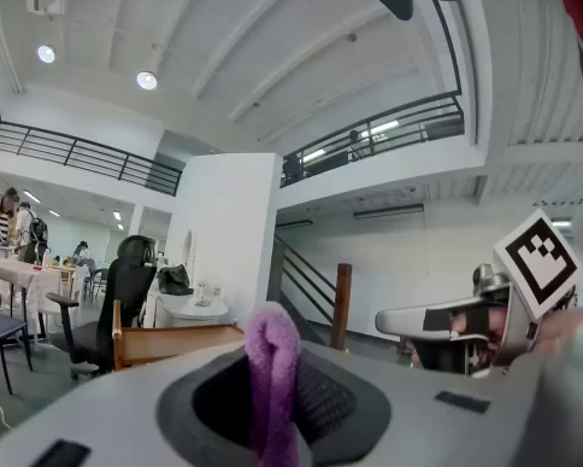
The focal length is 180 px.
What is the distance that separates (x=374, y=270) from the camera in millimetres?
2997

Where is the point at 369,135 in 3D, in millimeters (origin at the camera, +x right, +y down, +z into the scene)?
(1159, -1443, 2506)

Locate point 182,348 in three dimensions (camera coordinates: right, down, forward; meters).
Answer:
(-0.397, 0.422, 0.517)

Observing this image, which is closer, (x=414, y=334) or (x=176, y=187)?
(x=414, y=334)

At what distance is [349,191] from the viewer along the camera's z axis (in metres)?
2.352

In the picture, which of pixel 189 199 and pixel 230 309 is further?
pixel 189 199

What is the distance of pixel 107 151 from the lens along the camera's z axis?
2.737m

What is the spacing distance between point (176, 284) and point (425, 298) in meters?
3.180

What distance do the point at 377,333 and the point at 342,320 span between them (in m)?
1.238

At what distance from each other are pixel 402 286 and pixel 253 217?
2.590m

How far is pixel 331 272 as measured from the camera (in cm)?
349.6

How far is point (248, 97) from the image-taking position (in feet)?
13.511

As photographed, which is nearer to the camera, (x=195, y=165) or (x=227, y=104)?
(x=195, y=165)

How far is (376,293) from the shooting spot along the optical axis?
2861mm

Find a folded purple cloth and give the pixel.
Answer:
(274, 387)

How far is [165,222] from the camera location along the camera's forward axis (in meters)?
3.823

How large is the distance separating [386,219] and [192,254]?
3.094 meters

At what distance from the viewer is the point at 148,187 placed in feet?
11.386
